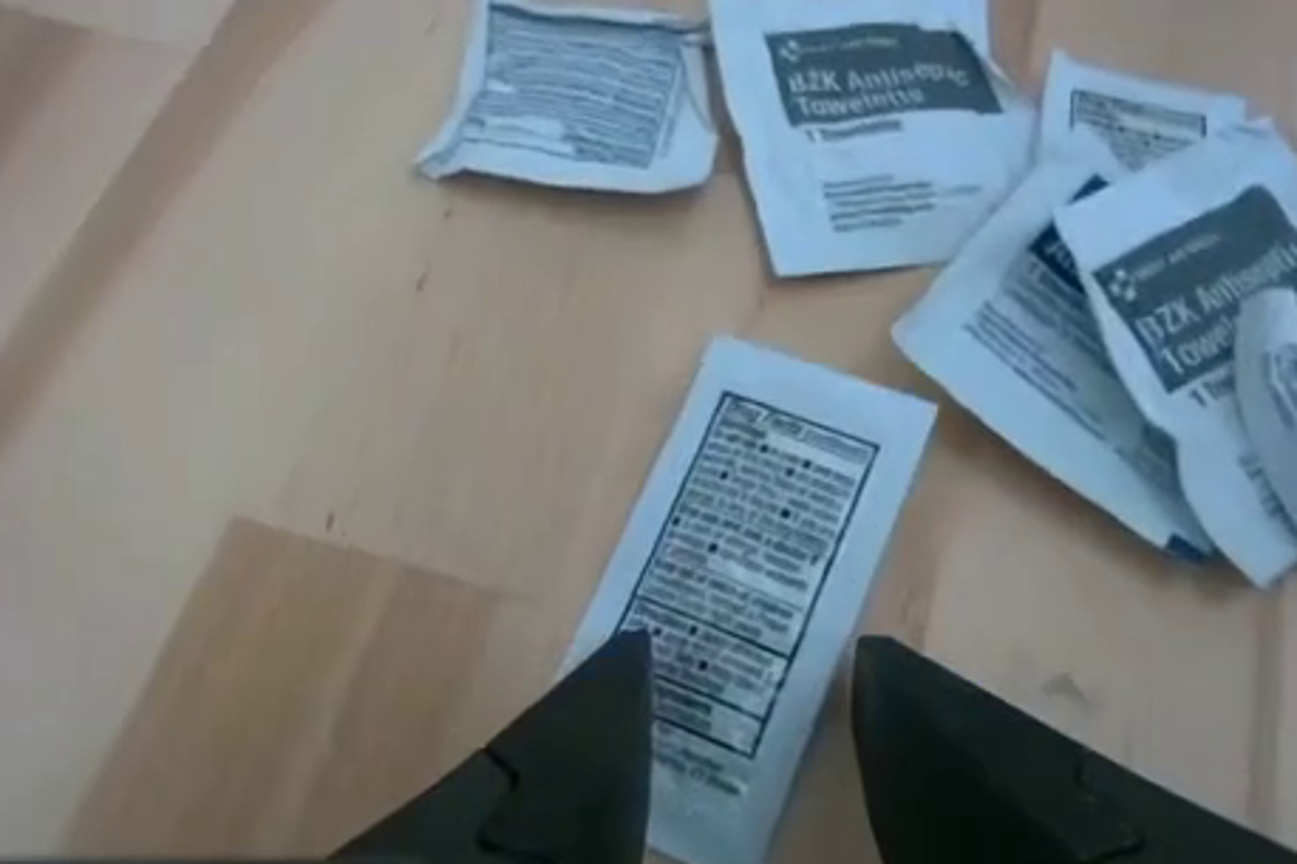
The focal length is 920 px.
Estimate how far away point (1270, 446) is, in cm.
11.7
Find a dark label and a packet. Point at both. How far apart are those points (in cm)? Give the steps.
Dark label: at (856, 72), depth ≈ 14.7 cm
Packet: at (581, 111), depth ≈ 14.3 cm
Difference across the image ≈ 4.5 cm
Depth difference = 14.7 − 14.3 = 0.4 cm
Distance = √(difference across the image² + depth difference²) = √(4.5² + 0.4²) = 4.5 cm
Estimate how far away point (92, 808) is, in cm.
10.3
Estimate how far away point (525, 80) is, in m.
0.145
